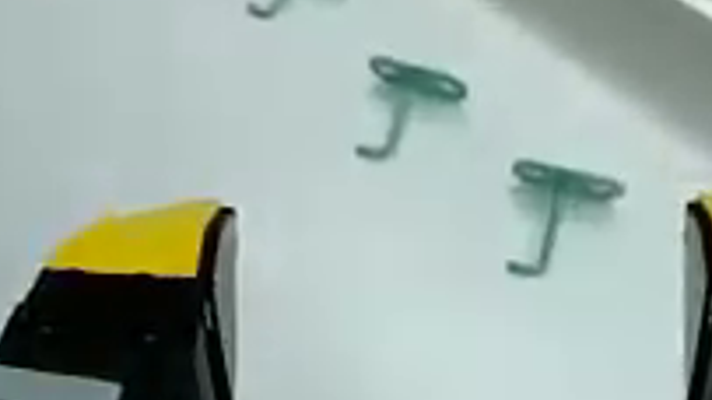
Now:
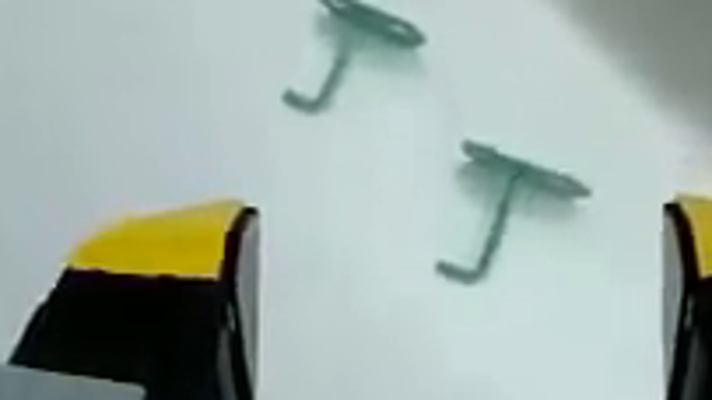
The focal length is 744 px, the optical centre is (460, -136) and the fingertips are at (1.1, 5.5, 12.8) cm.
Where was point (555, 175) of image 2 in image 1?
[594, 179]
